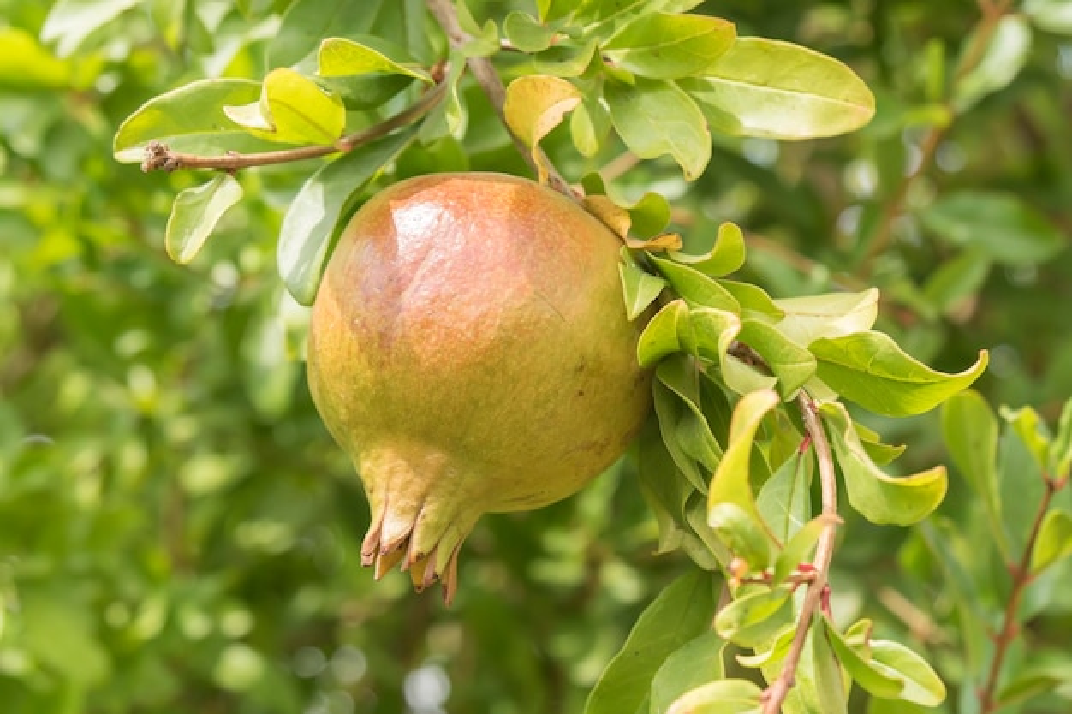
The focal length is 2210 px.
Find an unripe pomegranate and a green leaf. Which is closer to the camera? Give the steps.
Unripe pomegranate: pixel (473, 358), depth: about 48.5 cm
Green leaf: pixel (781, 93), depth: about 54.7 cm
Comparison: 48.5 < 54.7
Answer: unripe pomegranate
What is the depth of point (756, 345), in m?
0.496
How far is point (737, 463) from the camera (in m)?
0.434
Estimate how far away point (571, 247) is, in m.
0.503
